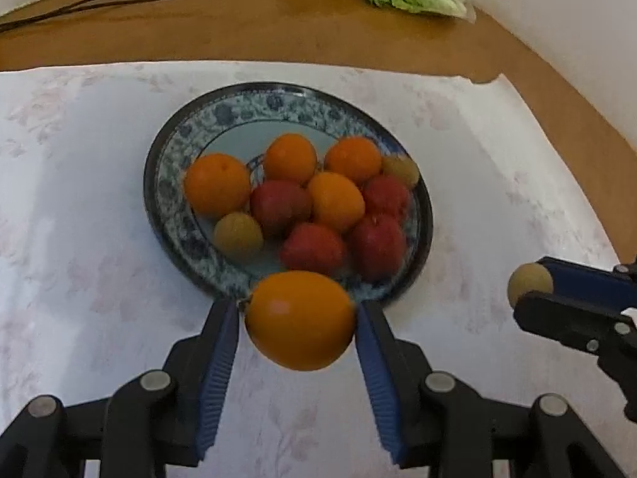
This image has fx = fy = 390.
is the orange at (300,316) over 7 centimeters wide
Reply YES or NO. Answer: NO
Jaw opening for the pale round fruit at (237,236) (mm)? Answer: 25 millimeters
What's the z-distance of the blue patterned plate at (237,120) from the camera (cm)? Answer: 25.7 centimeters
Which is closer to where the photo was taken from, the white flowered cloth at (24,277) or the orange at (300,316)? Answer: the orange
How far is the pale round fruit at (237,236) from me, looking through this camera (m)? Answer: 0.191 meters
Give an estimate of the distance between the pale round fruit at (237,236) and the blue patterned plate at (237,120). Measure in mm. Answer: 100 millimeters
